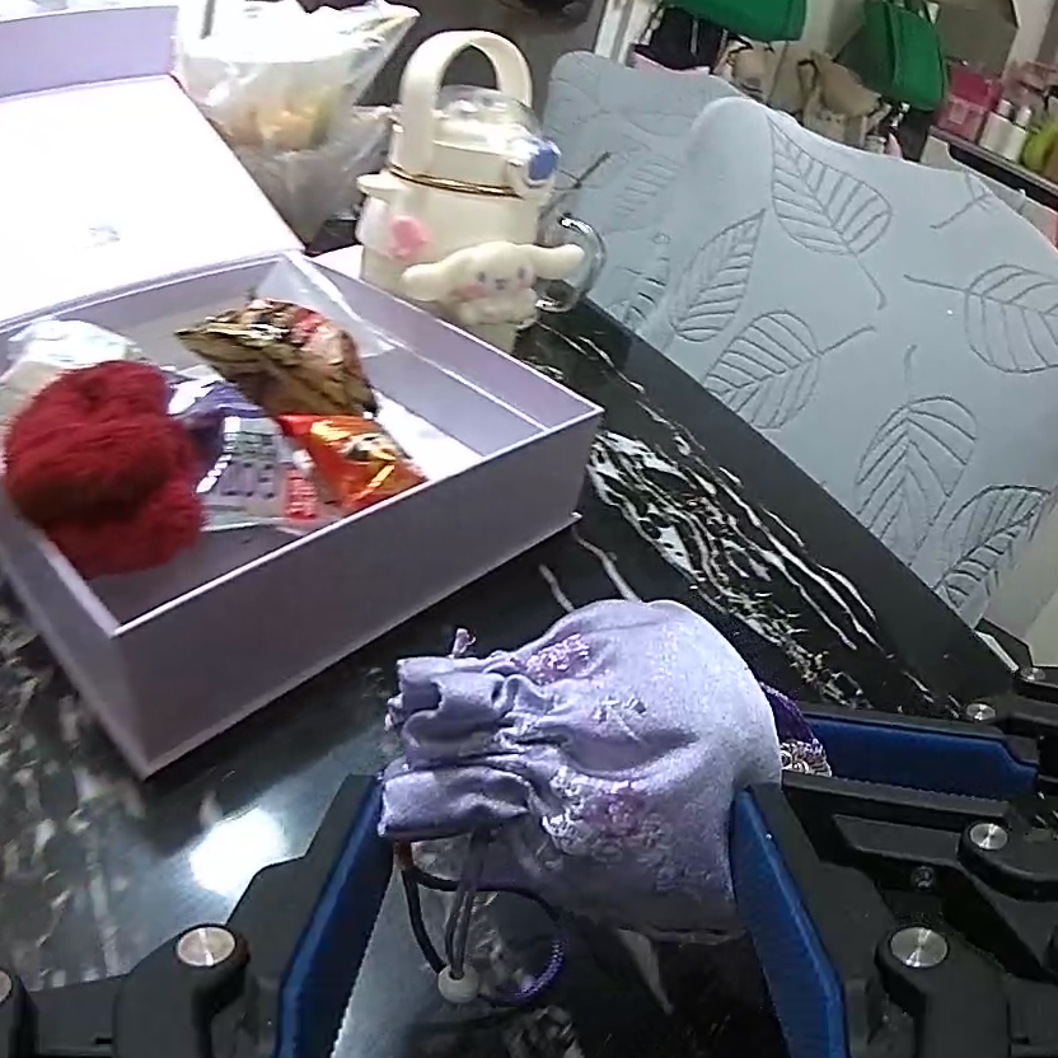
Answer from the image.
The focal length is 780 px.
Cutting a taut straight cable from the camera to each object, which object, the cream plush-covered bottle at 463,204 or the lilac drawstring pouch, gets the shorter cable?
the lilac drawstring pouch
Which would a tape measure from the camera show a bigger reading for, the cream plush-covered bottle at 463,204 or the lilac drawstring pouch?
the cream plush-covered bottle
